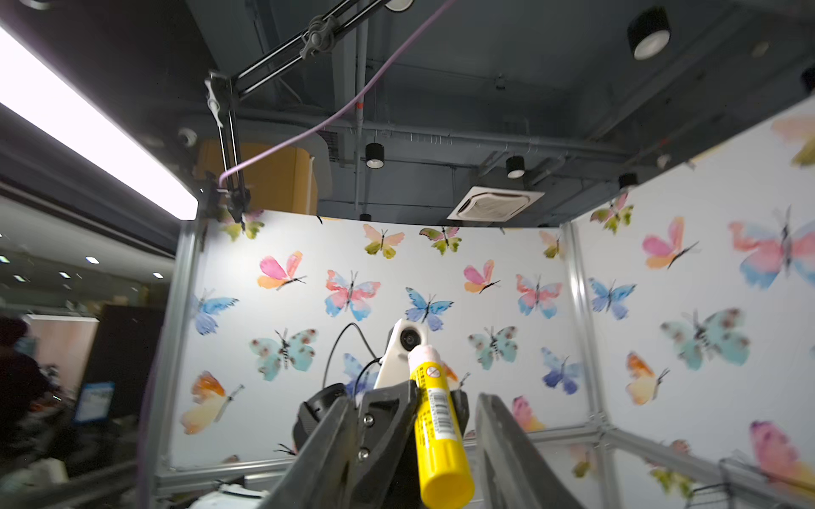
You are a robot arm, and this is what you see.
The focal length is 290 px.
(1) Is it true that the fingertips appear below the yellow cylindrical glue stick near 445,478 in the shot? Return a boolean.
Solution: False.
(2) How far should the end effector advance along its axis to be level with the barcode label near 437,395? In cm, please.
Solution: Around 5.0 centimeters to go.
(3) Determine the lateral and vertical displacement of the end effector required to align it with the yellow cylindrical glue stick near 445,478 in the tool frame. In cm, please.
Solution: In the end effector's frame, pointing the fingers straight at the yellow cylindrical glue stick near 445,478 calls for a shift of 1.5 centimeters to the right and 5.0 centimeters down.
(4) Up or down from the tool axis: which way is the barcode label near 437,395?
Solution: In gripper coordinates, pointing straight at the barcode label near 437,395 requires the gripper to move down.
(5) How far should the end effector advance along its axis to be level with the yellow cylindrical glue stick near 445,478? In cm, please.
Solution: Around 0.8 centimeters to go.
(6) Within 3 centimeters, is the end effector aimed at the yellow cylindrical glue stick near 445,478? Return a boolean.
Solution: False
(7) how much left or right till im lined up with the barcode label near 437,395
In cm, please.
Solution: 1.5 centimeters to the right to line up with the barcode label near 437,395.
